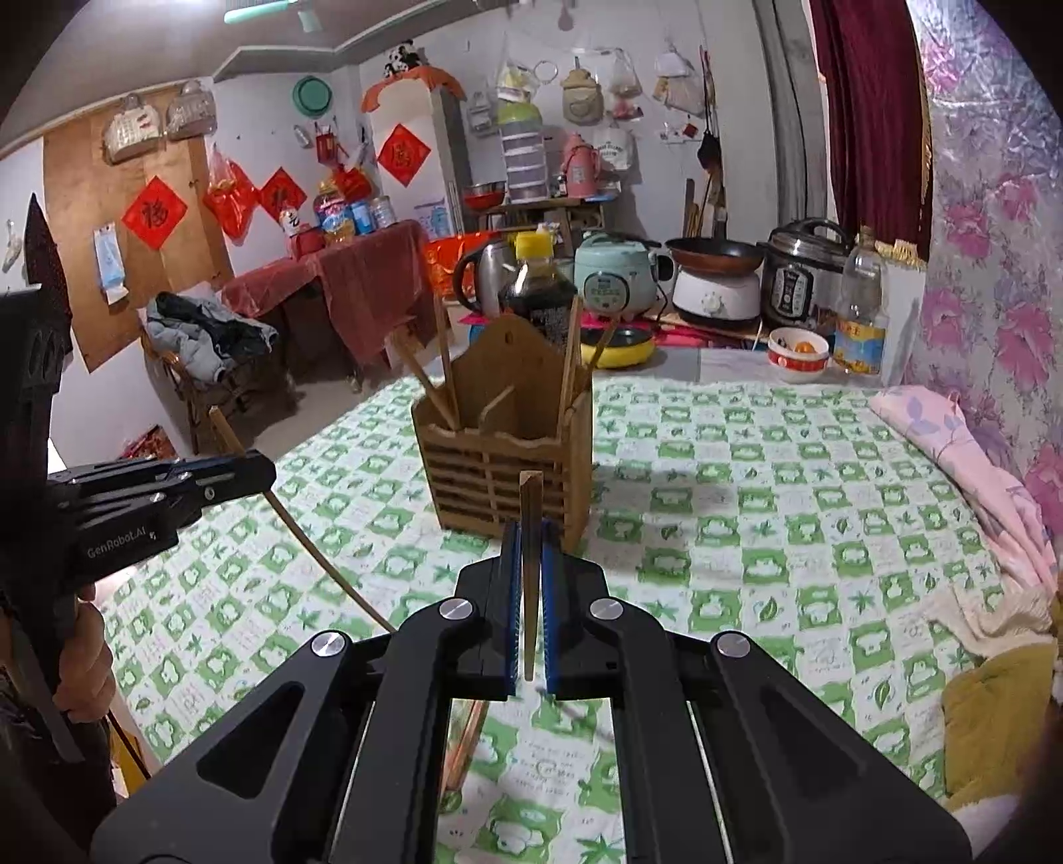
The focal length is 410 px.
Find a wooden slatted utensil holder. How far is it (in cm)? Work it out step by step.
Position in the image: (507, 382)
Edges: (500, 536), (503, 315)
Apparent size = sqrt((503 - 500)**2 + (536 - 315)**2) = 221 px
True size ~ 20.0 cm
Distance = focal length * true size / apparent size = 410 * 20.0 / 221 = 37.1 cm
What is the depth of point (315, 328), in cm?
231.1
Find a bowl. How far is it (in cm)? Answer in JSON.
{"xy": [795, 367], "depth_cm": 59.2}
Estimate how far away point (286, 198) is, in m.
2.095
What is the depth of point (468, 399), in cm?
38.9
